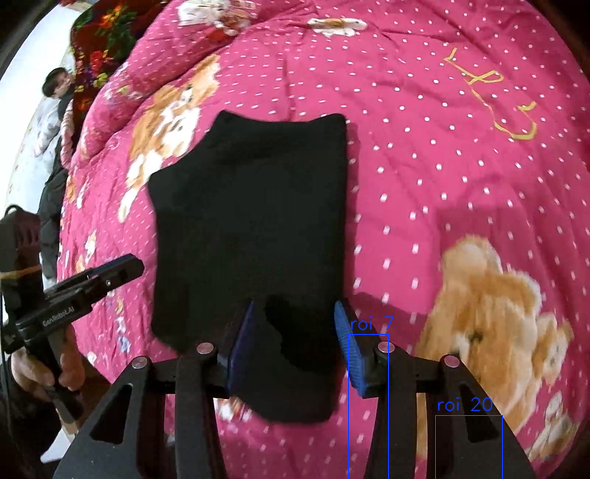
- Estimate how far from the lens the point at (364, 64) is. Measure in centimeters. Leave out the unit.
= 14.3
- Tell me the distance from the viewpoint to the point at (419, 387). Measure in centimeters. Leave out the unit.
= 6.3
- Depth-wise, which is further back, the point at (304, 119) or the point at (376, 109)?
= point at (304, 119)
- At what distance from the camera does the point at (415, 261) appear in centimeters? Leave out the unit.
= 11.7
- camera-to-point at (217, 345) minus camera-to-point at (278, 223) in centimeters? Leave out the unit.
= -7.2
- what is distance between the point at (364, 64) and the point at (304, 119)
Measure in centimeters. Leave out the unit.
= 7.9
